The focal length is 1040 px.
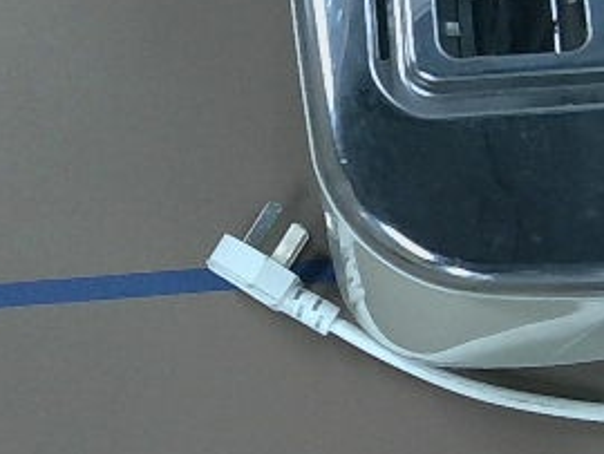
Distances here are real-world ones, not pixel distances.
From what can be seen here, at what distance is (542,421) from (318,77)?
0.693ft

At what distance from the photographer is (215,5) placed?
463mm

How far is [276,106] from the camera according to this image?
44.9 centimetres

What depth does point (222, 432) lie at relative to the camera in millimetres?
417

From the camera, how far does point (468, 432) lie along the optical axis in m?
0.409

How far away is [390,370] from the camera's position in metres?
0.417

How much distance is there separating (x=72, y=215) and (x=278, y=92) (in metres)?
0.101

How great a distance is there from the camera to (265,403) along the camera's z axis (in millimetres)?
418

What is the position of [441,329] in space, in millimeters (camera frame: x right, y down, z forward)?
(46, 34, 337)

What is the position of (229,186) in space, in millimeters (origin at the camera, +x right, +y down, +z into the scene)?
(-30, -17, 442)

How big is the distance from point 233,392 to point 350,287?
80 millimetres

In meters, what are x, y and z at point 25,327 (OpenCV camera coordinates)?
(-0.112, 0.041, 0.434)

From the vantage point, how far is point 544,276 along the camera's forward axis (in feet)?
0.786

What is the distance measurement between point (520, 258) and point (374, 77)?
5.6cm

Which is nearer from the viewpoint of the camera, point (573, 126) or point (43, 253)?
point (573, 126)

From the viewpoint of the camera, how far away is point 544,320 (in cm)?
31.1

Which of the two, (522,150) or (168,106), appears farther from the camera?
(168,106)

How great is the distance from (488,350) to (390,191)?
0.136 m

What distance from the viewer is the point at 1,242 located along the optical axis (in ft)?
1.457

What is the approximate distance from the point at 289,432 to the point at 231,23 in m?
0.178
